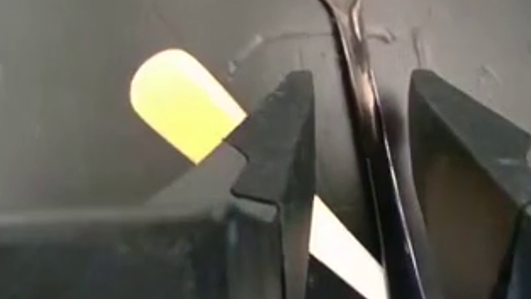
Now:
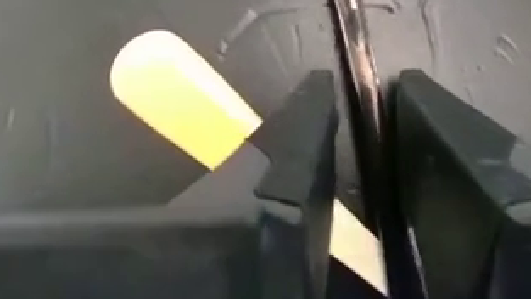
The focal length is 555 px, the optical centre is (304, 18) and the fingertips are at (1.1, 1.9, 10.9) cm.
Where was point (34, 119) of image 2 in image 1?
[57, 128]
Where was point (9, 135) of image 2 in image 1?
[33, 142]
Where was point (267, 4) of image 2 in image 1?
[274, 31]
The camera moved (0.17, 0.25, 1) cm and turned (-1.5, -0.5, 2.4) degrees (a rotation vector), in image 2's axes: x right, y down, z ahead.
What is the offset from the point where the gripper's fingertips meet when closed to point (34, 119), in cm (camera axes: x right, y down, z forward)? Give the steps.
Match in image 1: (57, 128)
Lens distortion: small
With the camera's turn undone = (57, 128) rotated by (1.5, 0.5, -2.4) degrees = (68, 123)
Shift in x = 68 - 34 = 34 px
Pixels from centre = 68 - 304 = -236 px
Depth = (focal length * move right - pixels from centre * move ahead) / shift = (555 * 0.17 - (-236) * 1) / 34 = (94.35 - (-236)) / 34 = 330.35 / 34 = 9.7 cm
Right of the camera = (x - centre x) * depth / focal length = (34 - 304) * 9.7 / 555 = -4.7 cm
Down from the camera = (y - centre y) * depth / focal length = (119 - 18) * 9.7 / 555 = 1.8 cm
Offset = (right, down, depth) - fingertips = (-4.7, 1.8, 9.7) - (1.1, 1.9, 10.9) = (-5.8, -0.1, -1.2) cm
Between the fingers? no
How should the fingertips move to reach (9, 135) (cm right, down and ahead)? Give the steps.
Match in image 1: (33, 142)
Lens distortion: small
With the camera's turn undone = (33, 142) rotated by (1.5, 0.5, -2.4) degrees = (46, 137)
Shift in x = 46 - 9 = 37 px
Pixels from centre = 46 - 304 = -258 px
Depth = (focal length * move right - pixels from centre * move ahead) / shift = (555 * 0.17 - (-258) * 1) / 37 = (94.35 - (-258)) / 37 = 352.35 / 37 = 9.5 cm
Right of the camera = (x - centre x) * depth / focal length = (9 - 304) * 9.5 / 555 = -5.0 cm
Down from the camera = (y - centre y) * depth / focal length = (135 - 18) * 9.5 / 555 = 2.0 cm
Offset = (right, down, depth) - fingertips = (-5.0, 2.0, 9.5) - (1.1, 1.9, 10.9) = (-6.1, 0.1, -1.4) cm
Between the fingers? no
